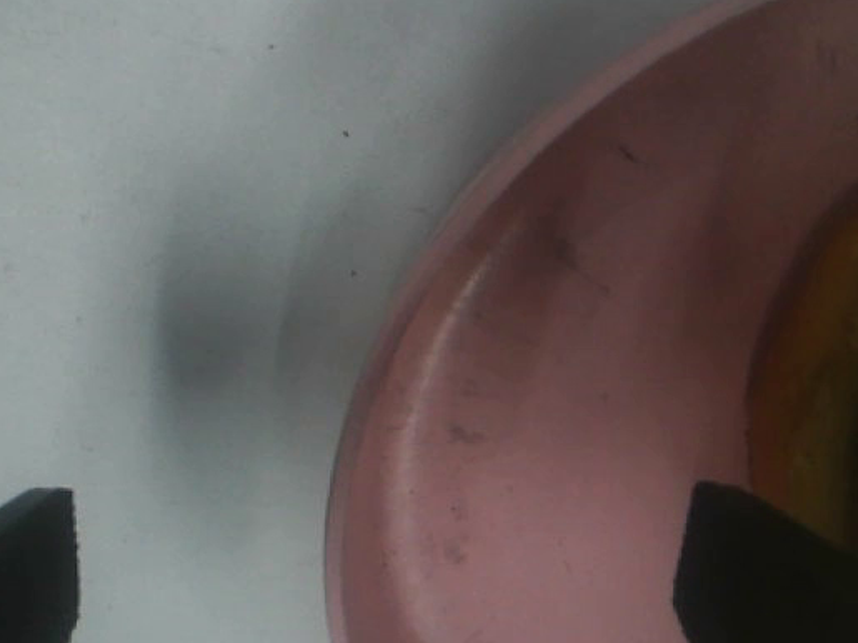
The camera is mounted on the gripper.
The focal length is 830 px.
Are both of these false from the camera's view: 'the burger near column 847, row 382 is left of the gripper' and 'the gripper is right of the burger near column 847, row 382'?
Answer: Yes.
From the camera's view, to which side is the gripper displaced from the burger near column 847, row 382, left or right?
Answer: Left.
